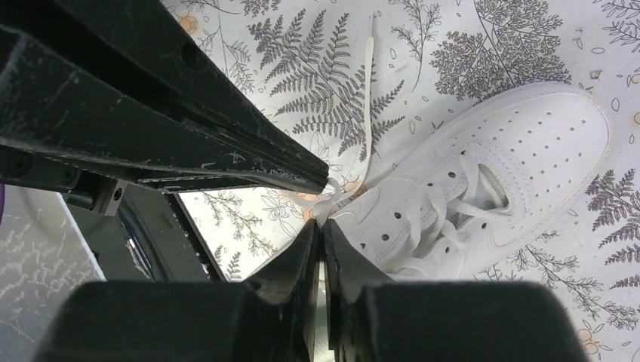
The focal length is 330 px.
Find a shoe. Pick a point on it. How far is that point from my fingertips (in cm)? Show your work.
Where the fingertips would meet: pixel (321, 224), depth ≈ 14.9 cm
Shoe: pixel (500, 171), depth ≈ 17.9 cm
Forward = object depth − fingertip depth = 17.9 − 14.9 = 3.0 cm
Right of the fingertips ≈ 9.9 cm
Down from the fingertips ≈ -2.6 cm
Total distance = √(forward² + right² + down²) = √(3.0² + 9.9² + (-2.6)²) = 10.7 cm
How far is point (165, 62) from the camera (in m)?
0.09
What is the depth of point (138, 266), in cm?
34.1
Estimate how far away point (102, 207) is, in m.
0.14
